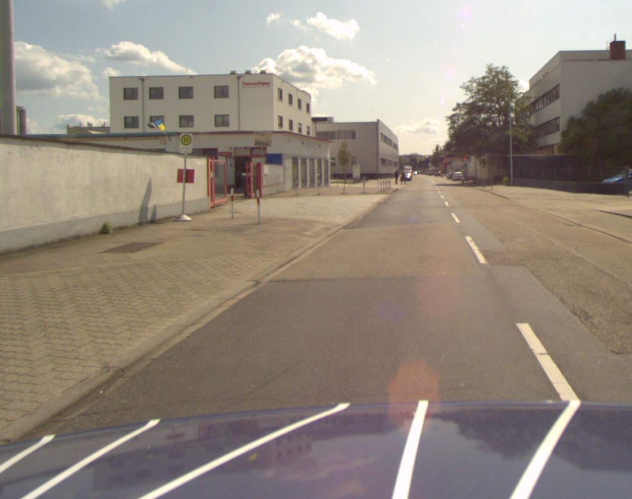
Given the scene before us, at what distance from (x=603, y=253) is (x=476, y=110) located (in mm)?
45129

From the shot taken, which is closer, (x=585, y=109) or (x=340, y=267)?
(x=340, y=267)

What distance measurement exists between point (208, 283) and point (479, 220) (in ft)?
30.4

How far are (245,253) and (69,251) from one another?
129 inches

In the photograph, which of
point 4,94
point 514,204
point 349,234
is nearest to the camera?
point 4,94

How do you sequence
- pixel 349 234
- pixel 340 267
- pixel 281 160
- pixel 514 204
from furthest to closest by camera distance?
pixel 281 160, pixel 514 204, pixel 349 234, pixel 340 267

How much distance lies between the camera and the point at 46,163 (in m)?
9.72

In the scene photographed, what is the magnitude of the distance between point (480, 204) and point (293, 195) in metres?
13.8

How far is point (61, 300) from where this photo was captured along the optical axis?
6.70 meters

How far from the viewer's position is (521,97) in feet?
165

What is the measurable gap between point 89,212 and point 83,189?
1.69 feet

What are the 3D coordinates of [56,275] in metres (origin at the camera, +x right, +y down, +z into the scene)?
(-3.78, 0.30, 8.15)

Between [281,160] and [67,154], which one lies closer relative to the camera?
[67,154]

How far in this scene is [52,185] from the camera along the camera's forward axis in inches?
392

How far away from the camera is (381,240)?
11099mm

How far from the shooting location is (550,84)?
4251 centimetres

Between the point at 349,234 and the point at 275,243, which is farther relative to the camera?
the point at 349,234

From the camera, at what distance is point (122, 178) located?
12.3 metres

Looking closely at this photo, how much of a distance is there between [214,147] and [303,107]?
3431 centimetres

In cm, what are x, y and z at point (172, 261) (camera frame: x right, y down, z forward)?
(-243, 14, 907)

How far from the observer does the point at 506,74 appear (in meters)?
47.0

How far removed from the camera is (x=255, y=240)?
11540 mm

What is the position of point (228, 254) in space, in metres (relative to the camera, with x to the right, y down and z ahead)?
(-1.62, 0.05, 9.79)
